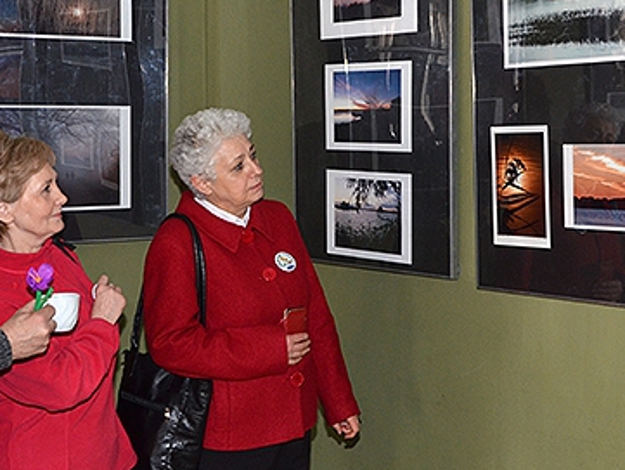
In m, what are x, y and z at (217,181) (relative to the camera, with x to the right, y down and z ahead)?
(-0.26, -0.15, 3.04)

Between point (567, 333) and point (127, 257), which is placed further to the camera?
point (127, 257)

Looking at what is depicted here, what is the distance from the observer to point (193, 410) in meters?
2.95

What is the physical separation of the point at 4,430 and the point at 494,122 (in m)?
1.53

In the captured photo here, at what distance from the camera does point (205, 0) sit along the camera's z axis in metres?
3.84

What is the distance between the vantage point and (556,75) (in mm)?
2942

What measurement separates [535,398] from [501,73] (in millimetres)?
902

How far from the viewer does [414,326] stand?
350cm

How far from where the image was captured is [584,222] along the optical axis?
2922mm

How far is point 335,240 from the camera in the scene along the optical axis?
146 inches

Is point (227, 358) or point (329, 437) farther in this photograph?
point (329, 437)

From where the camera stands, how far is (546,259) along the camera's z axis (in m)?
3.03

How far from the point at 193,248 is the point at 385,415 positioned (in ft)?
3.25

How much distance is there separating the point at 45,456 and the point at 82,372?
0.21 metres

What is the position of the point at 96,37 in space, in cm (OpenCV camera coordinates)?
(-68, -62, 354)

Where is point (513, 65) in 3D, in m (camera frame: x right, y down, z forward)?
(0.55, -0.46, 3.06)

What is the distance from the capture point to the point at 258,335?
2.96m

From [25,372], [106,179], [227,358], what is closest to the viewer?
[25,372]

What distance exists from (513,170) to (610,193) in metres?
0.32

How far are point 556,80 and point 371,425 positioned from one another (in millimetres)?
1335

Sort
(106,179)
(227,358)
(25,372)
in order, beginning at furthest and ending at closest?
(106,179) → (227,358) → (25,372)

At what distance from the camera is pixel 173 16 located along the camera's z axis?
3782mm

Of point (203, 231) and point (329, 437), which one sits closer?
point (203, 231)
